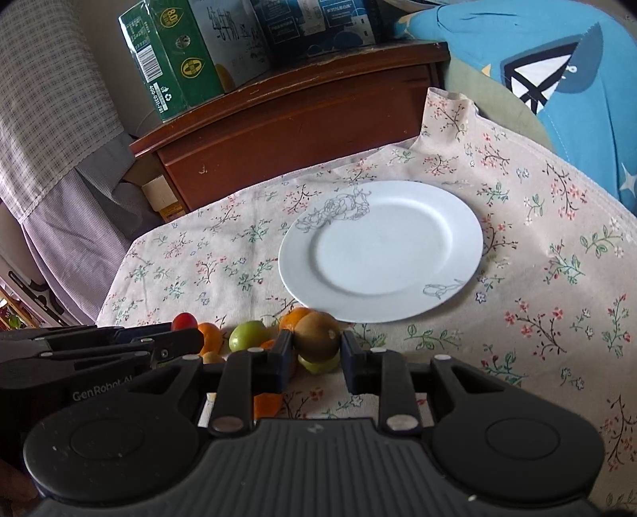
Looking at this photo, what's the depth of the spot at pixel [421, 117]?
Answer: 38.0 centimeters
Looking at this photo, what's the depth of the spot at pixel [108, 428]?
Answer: 4.5 centimeters
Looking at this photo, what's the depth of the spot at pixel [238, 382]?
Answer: 7.5 centimeters
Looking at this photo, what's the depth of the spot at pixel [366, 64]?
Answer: 31.4 centimeters
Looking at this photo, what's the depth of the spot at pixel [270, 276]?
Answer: 31.1 centimeters
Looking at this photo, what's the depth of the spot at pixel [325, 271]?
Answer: 28.6 centimeters
